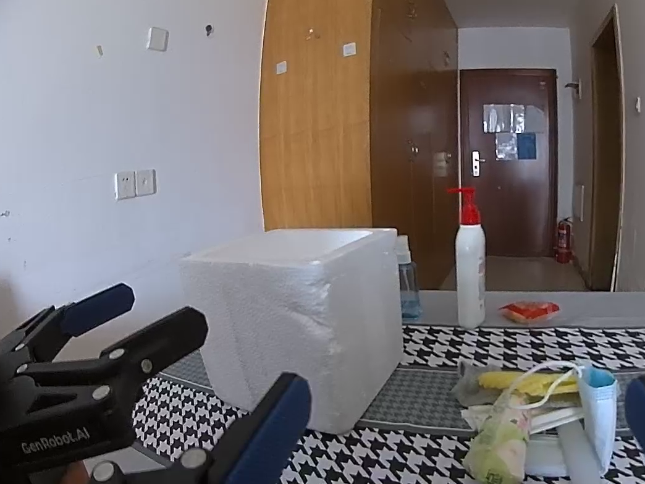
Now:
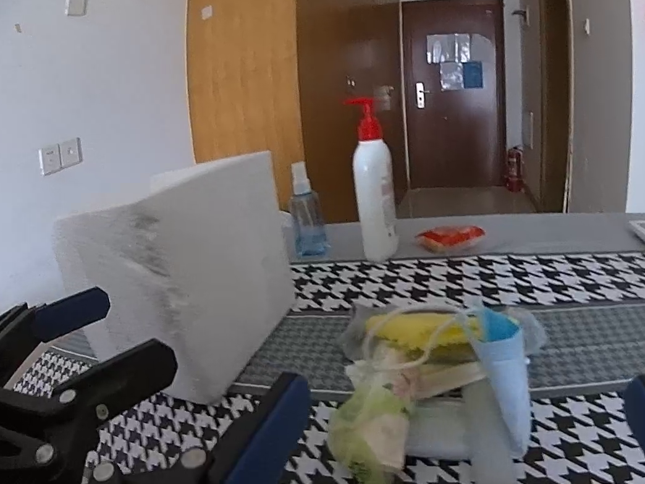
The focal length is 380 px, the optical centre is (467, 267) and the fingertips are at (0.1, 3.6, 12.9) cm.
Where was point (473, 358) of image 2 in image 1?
[570, 405]
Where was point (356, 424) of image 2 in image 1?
[492, 446]
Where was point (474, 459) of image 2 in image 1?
[571, 475]
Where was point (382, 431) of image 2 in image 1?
[511, 452]
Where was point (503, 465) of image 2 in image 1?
[595, 478]
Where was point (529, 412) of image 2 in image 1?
[612, 442]
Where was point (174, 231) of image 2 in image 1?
[338, 292]
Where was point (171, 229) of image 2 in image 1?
[336, 290]
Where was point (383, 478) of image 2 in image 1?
out of view
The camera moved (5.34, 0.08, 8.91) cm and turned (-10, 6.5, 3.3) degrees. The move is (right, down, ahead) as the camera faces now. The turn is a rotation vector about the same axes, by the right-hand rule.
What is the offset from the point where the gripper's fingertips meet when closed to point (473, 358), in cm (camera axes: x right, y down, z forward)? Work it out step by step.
Match in image 1: (570, 405)
Lens distortion: too large to triangulate
Depth: about 24.9 cm
Right of the camera = (x - centre x) * depth / focal length = (473 - 467) * 24.9 / 380 = 0.4 cm
Down from the camera = (y - centre y) * depth / focal length = (358 - 267) * 24.9 / 380 = 6.0 cm
From the fingertips = (right, down, depth) - fingertips = (0.4, 6.0, 24.9) - (0.1, 3.6, 12.9) = (0.3, 2.4, 12.0) cm
Would closing now pinch that exact spot? no
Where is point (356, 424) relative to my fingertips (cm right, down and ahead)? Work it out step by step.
Match in image 1: (492, 446)
Lens distortion: too large to triangulate
Depth: about 18.2 cm
Right of the camera: about -5.9 cm
Down from the camera: about 8.3 cm
From the fingertips = (right, down, depth) - fingertips = (-5.9, 8.3, 18.2) - (0.1, 3.6, 12.9) = (-6.0, 4.7, 5.3) cm
Would closing now pinch that exact spot? no
